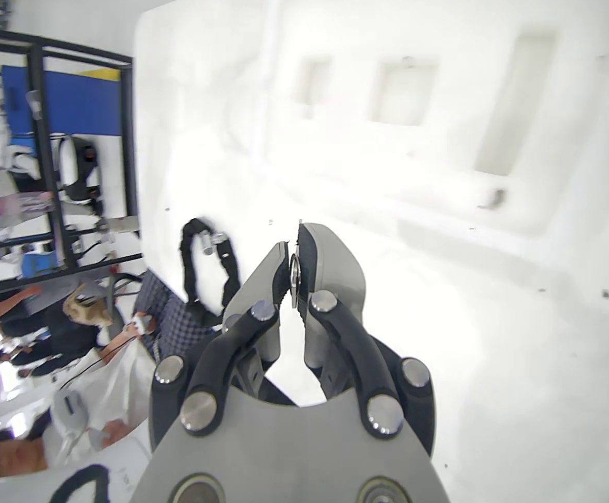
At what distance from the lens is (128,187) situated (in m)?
1.132

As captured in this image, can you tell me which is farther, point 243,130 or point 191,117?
point 191,117

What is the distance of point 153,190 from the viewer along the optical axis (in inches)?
22.59

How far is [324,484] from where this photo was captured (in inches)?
1.97

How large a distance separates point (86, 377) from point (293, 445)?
1.082 meters

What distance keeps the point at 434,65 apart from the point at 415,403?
0.229 metres

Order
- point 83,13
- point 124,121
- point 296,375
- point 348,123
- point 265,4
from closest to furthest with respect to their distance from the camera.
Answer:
1. point 348,123
2. point 265,4
3. point 296,375
4. point 124,121
5. point 83,13

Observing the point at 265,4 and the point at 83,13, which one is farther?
the point at 83,13

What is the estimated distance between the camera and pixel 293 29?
0.238 m

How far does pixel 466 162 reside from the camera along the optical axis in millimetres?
183

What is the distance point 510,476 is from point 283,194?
1.365 feet

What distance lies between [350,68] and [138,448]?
616 millimetres

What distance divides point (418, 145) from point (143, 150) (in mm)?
612

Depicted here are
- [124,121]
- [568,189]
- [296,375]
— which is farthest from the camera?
[124,121]

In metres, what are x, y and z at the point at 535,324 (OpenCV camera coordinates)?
(0.200, 0.063, 0.206)

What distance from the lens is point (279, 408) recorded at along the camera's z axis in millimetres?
62

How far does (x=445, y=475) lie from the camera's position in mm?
288

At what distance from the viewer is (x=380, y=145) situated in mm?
219

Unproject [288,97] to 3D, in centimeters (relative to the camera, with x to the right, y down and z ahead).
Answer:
(-1.9, -16.8, 26.2)

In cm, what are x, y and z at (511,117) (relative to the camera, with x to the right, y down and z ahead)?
(14.4, -9.2, 16.0)

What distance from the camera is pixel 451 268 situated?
0.780 feet

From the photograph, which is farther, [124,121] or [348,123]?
[124,121]

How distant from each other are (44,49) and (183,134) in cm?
76.9
